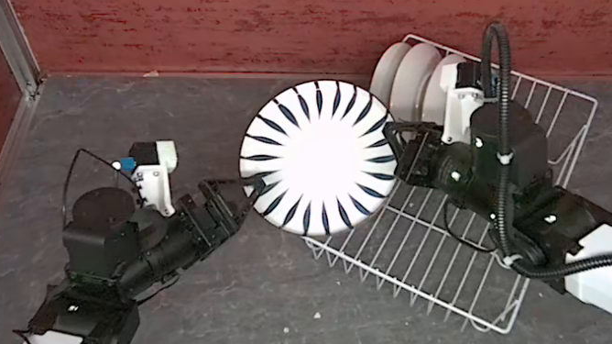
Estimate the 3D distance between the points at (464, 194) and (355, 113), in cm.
20.3
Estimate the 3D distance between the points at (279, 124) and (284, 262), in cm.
25.7
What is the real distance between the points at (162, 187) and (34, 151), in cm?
52.3
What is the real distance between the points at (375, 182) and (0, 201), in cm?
67.5
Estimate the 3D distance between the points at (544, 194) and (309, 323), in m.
0.429
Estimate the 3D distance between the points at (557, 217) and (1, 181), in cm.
94.4
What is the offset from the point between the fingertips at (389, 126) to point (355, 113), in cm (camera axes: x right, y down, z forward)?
-4.0, -1.7, 2.4
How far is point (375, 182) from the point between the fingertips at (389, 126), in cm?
7.1
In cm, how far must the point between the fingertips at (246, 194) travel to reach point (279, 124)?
10.6
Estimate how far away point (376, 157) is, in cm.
80.9
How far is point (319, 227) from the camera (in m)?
0.786
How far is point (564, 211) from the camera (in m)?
0.618
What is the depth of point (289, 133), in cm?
84.4
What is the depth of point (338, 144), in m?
0.832
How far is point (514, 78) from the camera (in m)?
1.105
